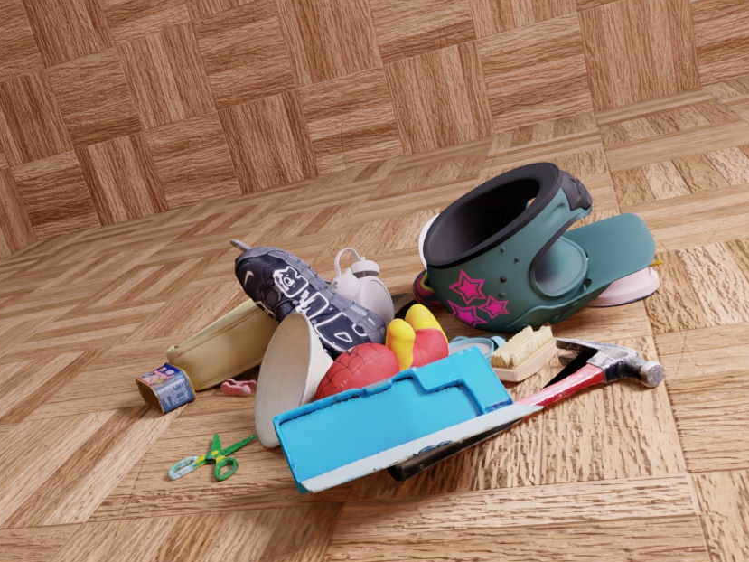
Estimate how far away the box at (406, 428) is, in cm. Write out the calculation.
Opposite edges: (285, 457), (500, 380)
True size across the line of sight ≈ 23.5 cm
Size in the image = √((500 - 285)² + (457 - 380)²) = 228 px
Focal length ≈ 830 px
Distance from the camera = focal length × true size / size in the image = 830 × 23.5 / 228 = 85.5 cm
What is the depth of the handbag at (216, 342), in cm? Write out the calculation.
Opposite edges: (186, 373), (274, 320)
True size across the line of sight ≈ 16.6 cm
Size in the image = √((274 - 186)² + (373 - 320)²) = 103 px
Distance from the camera = focal length × true size / size in the image = 830 × 16.6 / 103 = 133.8 cm
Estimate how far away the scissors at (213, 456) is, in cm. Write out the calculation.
Opposite edges: (167, 476), (256, 437)
True size across the line of sight ≈ 12.4 cm
Size in the image = √((256 - 167)² + (476 - 437)²) = 97 px
Distance from the camera = focal length × true size / size in the image = 830 × 12.4 / 97 = 106.1 cm
